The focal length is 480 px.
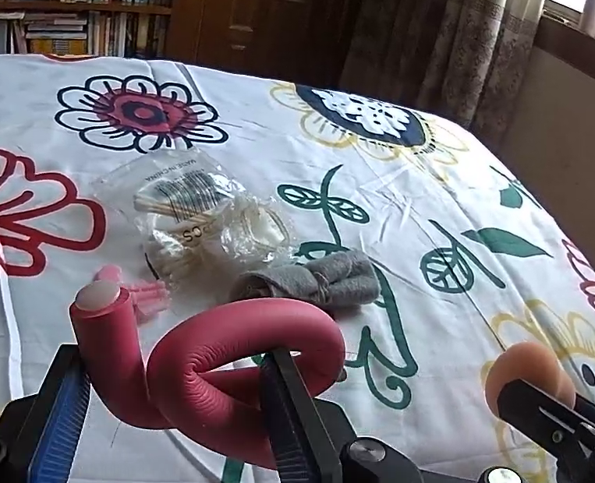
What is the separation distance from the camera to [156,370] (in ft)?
0.338

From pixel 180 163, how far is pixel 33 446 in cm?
23.1

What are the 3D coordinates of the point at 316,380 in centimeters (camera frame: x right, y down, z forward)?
(0.6, 3.8, 13.0)

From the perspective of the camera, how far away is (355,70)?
193.8 cm

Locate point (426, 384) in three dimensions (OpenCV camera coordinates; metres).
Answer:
(0.073, 0.076, 0.248)

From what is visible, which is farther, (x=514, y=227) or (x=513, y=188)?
(x=513, y=188)

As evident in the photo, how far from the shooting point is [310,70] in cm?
212.5

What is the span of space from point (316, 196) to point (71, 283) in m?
0.196

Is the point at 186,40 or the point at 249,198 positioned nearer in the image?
the point at 249,198

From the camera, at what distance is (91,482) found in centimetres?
15.4

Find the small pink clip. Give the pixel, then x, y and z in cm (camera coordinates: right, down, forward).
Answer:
(146, 292), at (-7.5, 2.6, 23.4)

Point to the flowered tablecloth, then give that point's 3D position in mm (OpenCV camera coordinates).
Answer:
[326,111], at (34, -137, 499)

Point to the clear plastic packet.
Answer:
(210, 218)

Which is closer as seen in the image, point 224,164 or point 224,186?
point 224,186

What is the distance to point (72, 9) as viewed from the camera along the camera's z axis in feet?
4.799

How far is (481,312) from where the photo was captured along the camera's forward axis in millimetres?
313

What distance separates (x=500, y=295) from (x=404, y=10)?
1.661 meters

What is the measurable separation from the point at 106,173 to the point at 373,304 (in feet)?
0.642

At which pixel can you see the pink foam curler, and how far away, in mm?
[233,391], 115 mm

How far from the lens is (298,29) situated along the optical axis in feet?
6.535

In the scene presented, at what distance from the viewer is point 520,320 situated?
1.048ft
